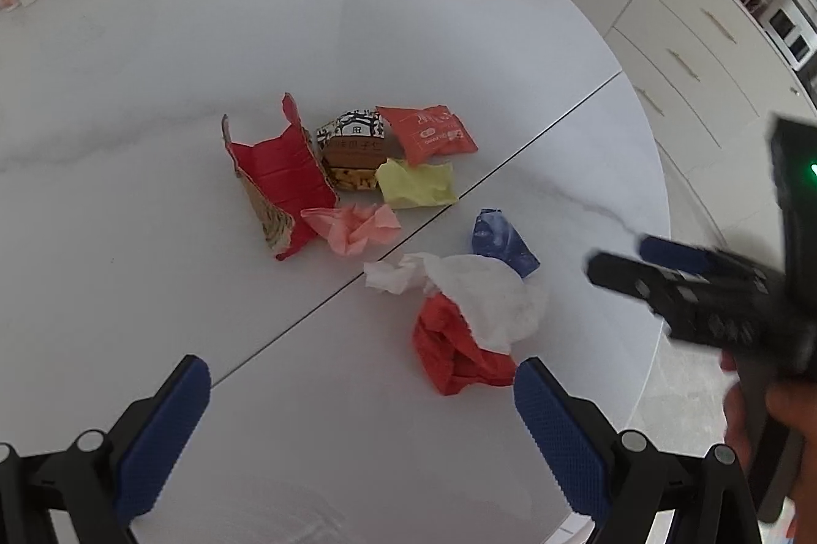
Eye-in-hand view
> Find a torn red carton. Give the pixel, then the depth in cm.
x=280, y=182, 22.7 cm
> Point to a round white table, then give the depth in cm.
x=122, y=107, 26.7 cm
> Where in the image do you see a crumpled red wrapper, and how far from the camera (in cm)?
x=454, y=352, 21.3 cm
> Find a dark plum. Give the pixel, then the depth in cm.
not in frame
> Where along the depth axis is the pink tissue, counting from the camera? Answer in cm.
23.6
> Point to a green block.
not in view
